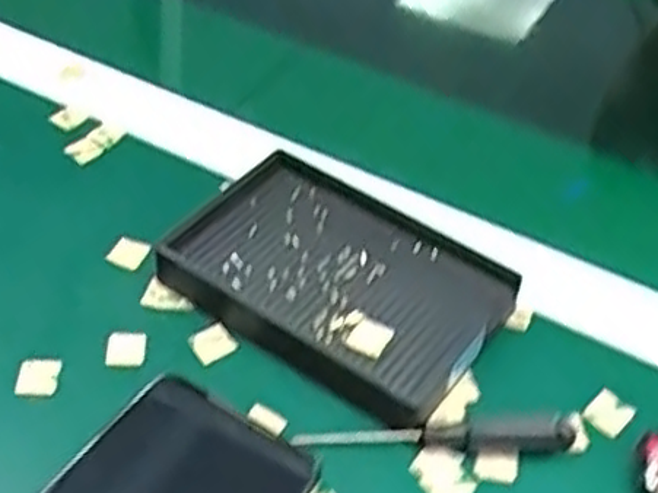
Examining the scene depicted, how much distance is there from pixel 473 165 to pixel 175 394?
4.176ft

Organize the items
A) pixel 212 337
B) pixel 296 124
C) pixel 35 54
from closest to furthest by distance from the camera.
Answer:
pixel 212 337
pixel 35 54
pixel 296 124

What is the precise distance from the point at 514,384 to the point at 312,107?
104.2 centimetres

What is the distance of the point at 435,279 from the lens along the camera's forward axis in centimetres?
40.7

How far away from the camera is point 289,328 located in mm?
384

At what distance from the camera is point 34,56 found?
73.4cm

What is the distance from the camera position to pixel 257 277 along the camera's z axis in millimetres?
401

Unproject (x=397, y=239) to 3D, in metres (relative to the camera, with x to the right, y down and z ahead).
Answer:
(0.031, -0.003, 0.420)

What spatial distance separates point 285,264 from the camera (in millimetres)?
407

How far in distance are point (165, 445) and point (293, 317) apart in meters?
0.076

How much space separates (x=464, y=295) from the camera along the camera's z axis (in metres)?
0.400

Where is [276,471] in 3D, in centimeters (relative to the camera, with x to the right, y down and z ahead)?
(-2.1, 9.1, 37.2)

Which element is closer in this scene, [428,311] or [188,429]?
[188,429]

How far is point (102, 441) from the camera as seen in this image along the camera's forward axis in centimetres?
34.4

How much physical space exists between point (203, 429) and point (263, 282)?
2.82 inches

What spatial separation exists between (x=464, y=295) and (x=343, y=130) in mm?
1084

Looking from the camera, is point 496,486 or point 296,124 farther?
point 296,124

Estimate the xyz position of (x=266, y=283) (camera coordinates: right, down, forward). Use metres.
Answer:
(-0.027, 0.016, 0.399)

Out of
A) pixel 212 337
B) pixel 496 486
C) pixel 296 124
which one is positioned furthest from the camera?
pixel 296 124

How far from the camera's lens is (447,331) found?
1.258ft

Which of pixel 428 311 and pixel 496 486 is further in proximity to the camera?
pixel 428 311

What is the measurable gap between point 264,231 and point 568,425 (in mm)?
157

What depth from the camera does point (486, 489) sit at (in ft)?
1.148
